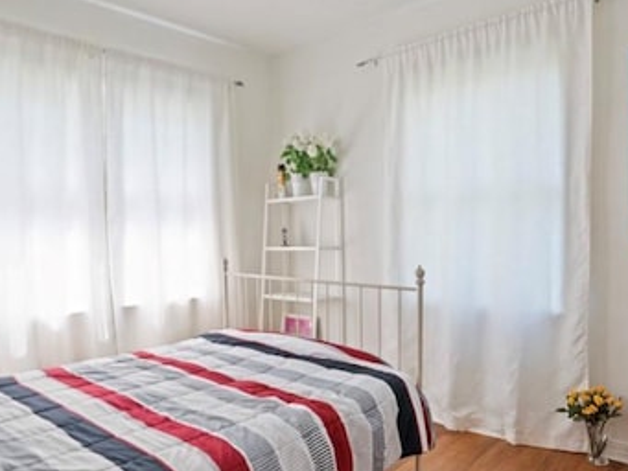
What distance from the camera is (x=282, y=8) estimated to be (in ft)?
10.3

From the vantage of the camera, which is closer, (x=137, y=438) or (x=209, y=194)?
(x=137, y=438)

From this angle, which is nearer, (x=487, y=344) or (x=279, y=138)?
(x=487, y=344)

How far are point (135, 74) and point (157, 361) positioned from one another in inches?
74.6

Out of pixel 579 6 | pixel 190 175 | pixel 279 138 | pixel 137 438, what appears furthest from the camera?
pixel 279 138

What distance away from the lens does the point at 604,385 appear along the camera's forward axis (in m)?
2.52

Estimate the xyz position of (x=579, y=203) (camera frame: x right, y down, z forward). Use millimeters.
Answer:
(1343, -165, 2517)

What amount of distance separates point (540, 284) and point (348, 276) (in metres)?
1.30

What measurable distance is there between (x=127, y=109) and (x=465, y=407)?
9.08ft

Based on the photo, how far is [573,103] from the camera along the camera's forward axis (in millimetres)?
2550

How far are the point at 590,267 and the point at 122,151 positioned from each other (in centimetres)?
275

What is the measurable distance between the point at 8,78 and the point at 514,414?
3.29 meters

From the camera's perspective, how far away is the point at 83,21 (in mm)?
2881

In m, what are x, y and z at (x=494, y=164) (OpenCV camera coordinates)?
(1.01, -0.40, 2.78)

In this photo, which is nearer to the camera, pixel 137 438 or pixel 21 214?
pixel 137 438

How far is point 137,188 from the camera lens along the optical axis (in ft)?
10.0

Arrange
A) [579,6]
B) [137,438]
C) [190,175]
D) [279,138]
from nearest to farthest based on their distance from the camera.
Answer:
1. [137,438]
2. [579,6]
3. [190,175]
4. [279,138]

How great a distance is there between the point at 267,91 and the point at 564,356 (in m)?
2.86

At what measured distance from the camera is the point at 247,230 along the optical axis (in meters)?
3.83

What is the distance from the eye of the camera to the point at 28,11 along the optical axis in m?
2.66

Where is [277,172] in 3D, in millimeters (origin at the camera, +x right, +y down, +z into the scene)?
(-314, -523, 3943)

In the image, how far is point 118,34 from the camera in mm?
3038

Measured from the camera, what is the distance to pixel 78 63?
2.80 m
